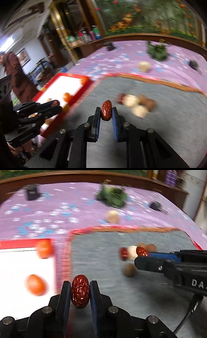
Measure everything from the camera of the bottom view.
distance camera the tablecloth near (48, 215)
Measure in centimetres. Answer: 36.5
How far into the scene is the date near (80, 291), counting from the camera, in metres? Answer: 0.110
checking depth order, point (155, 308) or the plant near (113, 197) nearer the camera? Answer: point (155, 308)
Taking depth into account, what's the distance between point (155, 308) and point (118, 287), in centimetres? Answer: 7.5
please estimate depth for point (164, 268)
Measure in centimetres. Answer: 14.4
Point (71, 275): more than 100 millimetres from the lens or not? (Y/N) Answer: Y
